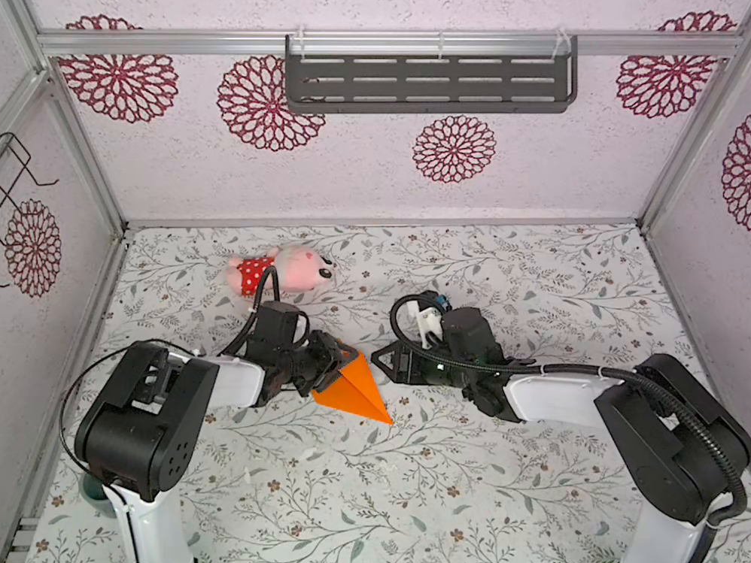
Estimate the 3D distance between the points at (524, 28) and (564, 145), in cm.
28.1
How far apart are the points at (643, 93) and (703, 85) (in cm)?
10.2
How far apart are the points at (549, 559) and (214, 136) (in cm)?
93.5
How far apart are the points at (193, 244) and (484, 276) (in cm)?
62.0
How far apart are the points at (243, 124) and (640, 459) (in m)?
0.89
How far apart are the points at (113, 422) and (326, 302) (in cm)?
61.6
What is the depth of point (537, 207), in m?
1.27
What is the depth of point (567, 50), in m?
0.94
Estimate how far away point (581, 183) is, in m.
1.22
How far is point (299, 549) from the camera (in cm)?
81.9
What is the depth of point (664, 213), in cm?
123.2
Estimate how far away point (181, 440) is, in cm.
52.5
